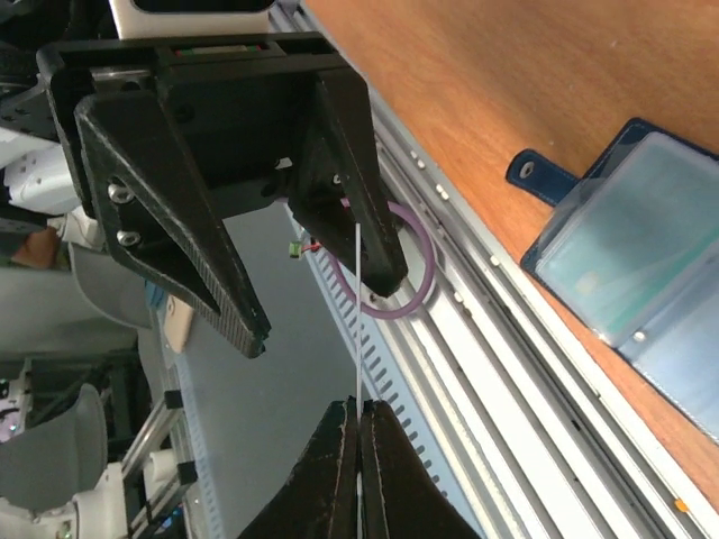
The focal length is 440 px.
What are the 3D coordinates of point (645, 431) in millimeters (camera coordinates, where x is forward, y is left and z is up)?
(223, -147, -84)

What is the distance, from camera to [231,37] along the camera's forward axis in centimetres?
15.5

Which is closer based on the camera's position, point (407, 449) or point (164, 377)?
point (407, 449)

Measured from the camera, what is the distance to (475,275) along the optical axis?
0.32 metres

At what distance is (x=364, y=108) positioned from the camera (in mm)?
157

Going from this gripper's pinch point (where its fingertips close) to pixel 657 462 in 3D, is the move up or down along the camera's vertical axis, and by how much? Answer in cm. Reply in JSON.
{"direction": "down", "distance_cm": 6.6}

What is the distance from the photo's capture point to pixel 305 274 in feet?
1.50

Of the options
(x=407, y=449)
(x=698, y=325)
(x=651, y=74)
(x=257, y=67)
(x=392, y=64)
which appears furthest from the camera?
(x=392, y=64)

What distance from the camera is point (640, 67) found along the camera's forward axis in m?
0.23

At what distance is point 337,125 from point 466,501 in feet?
0.86

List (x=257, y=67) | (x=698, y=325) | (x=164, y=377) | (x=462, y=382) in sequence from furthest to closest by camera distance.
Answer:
(x=164, y=377)
(x=462, y=382)
(x=698, y=325)
(x=257, y=67)

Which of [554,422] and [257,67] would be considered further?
[554,422]

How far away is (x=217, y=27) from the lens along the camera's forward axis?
15.5 cm

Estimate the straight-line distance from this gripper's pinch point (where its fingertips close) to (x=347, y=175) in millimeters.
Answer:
87

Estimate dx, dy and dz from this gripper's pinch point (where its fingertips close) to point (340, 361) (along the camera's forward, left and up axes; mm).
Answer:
(307, 15, -52)

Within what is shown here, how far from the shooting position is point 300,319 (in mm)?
457

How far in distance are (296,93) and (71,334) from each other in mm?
3558

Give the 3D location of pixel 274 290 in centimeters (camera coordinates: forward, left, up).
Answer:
(50.1, 9.2, -2.7)

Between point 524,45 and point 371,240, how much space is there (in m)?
0.22

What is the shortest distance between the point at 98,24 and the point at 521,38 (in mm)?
250

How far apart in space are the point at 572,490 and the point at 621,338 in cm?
9.2

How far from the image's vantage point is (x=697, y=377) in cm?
19.8

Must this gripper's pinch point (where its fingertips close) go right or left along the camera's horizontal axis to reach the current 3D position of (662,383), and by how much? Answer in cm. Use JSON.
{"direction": "right", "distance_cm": 14.5}

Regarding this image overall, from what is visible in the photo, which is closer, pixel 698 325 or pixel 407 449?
pixel 407 449

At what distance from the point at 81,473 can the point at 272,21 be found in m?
1.49

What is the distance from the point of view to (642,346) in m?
0.22

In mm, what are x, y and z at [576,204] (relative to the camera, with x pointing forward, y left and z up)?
(248, -124, 35)
